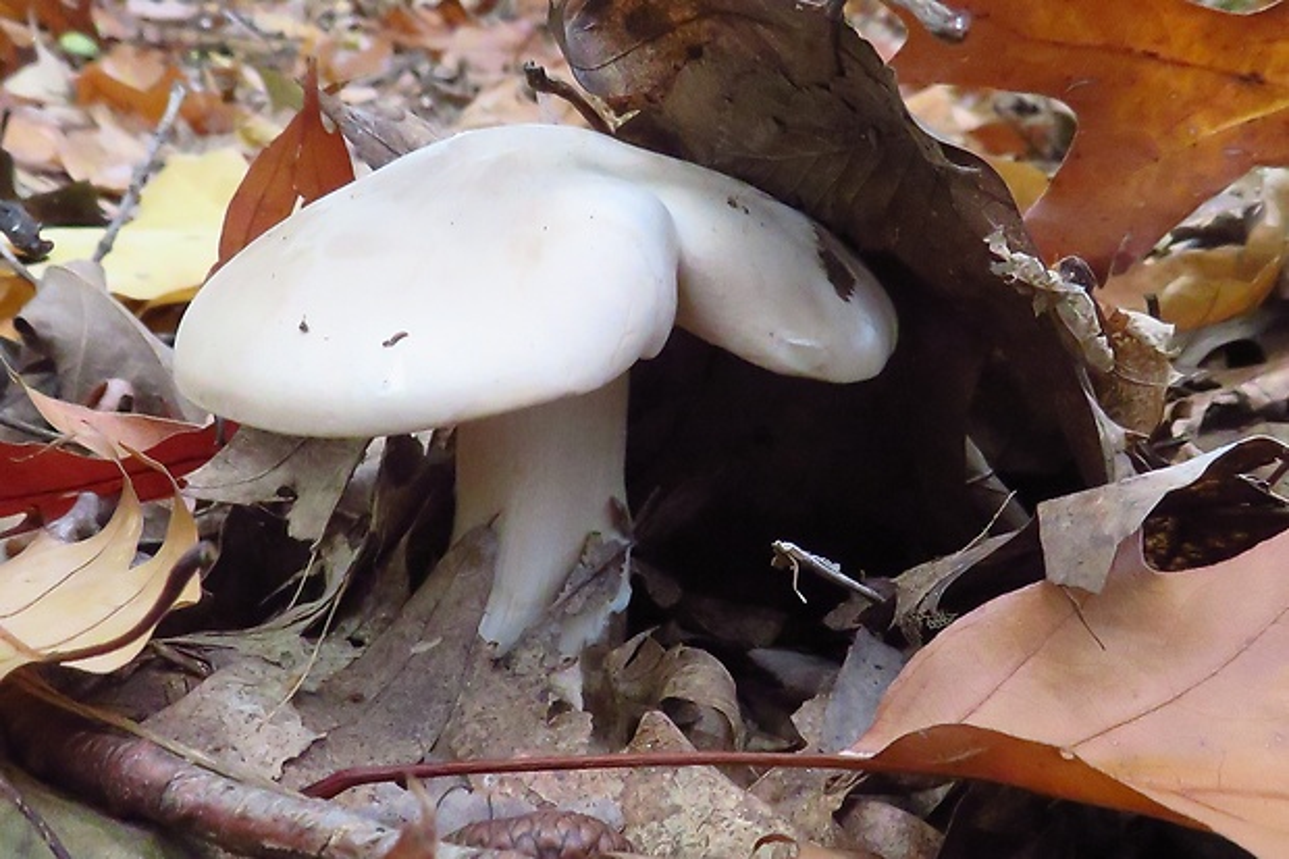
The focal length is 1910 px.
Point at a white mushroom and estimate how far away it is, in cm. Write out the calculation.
Pixel: (518, 319)
Opposite edges: (175, 356), (880, 288)
Apparent span = sqrt((880 - 175)**2 + (356 - 288)**2) = 708 px
Physical span ~ 7.0 cm
Distance from the camera = focal length * physical span / apparent span = 1910 * 7.0 / 708 = 18.9 cm
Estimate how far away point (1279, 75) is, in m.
0.252
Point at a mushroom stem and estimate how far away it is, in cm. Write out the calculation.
Pixel: (541, 496)
Opposite edges: (489, 641), (576, 396)
Apparent span = sqrt((576 - 489)**2 + (641 - 396)**2) = 260 px
Physical span ~ 2.9 cm
Distance from the camera = focal length * physical span / apparent span = 1910 * 2.9 / 260 = 21.3 cm
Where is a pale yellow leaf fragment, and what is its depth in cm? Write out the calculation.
Pixel: (165, 229)
Opposite edges: (107, 273), (244, 167)
Apparent span = sqrt((244 - 107)**2 + (273 - 167)**2) = 173 px
Physical span ~ 3.0 cm
Distance from the camera = focal length * physical span / apparent span = 1910 * 3.0 / 173 = 33.1 cm
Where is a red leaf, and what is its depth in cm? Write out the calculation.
Pixel: (287, 175)
Opposite edges: (217, 267), (325, 125)
Apparent span = sqrt((325 - 217)**2 + (267 - 125)**2) = 178 px
Physical span ~ 2.4 cm
Distance from the camera = focal length * physical span / apparent span = 1910 * 2.4 / 178 = 25.8 cm
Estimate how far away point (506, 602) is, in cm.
20.9
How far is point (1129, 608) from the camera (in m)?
0.171
